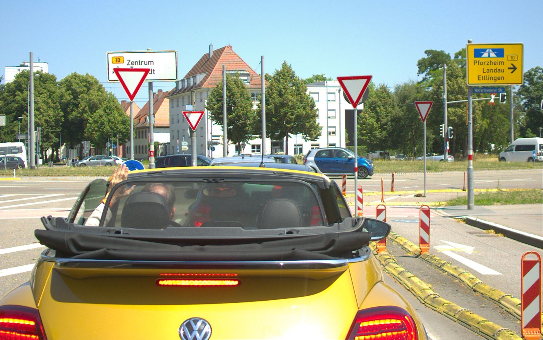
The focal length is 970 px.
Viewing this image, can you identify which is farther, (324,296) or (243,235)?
(243,235)

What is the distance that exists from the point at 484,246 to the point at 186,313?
13.7 m

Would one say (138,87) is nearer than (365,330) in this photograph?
No

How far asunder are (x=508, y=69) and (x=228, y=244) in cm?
2283

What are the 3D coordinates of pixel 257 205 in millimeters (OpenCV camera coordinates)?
(-60, 187, 4651)

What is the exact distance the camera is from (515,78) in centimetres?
2559

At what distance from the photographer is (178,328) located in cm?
336

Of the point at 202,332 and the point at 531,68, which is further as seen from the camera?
the point at 531,68

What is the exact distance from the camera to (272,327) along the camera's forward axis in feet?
11.1

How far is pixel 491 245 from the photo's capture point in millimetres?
16571

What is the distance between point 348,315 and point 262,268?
366 mm

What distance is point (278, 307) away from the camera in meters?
3.46

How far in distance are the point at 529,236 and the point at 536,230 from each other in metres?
0.92

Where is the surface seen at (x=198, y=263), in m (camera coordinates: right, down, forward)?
(-0.27, 0.36, 3.67)

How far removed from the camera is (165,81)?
83.8 feet

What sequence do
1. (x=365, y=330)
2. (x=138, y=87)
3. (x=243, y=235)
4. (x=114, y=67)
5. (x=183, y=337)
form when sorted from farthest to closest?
1. (x=114, y=67)
2. (x=138, y=87)
3. (x=243, y=235)
4. (x=365, y=330)
5. (x=183, y=337)

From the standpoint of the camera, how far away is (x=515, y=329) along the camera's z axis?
28.4ft

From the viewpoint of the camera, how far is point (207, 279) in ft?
11.6

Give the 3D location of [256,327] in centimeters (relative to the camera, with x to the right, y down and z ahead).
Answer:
(-4, 56, 339)

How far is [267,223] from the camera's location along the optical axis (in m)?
4.62

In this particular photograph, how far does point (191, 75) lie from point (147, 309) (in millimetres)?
22482

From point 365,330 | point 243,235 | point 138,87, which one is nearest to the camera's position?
point 365,330

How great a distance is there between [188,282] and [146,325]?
23 cm
